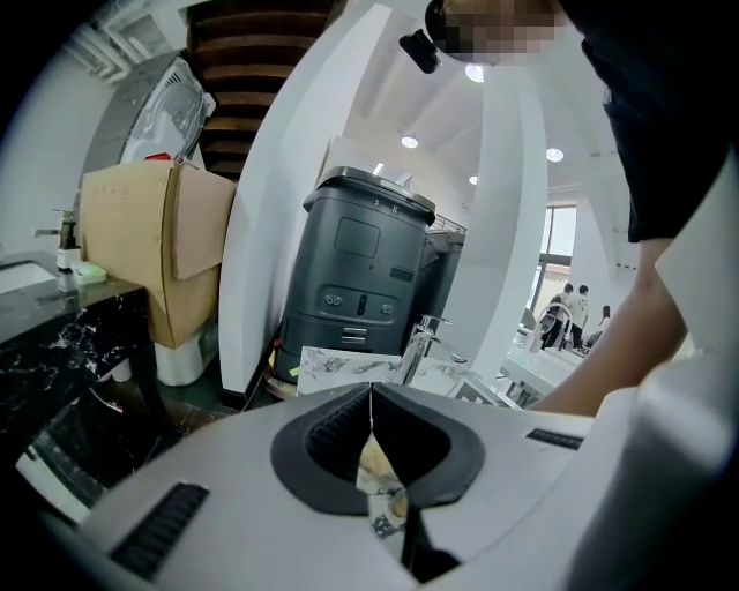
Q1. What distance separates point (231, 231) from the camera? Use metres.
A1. Point (231, 231) sits about 0.436 m away.

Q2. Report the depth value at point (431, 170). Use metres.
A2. I'd estimate 3.875 m.

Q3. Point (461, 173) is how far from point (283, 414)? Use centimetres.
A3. I'd say 584.6 cm.

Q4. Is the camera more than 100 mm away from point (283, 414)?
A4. no

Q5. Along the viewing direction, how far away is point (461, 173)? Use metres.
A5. About 3.925 m from the camera.

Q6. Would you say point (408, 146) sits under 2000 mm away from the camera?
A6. no

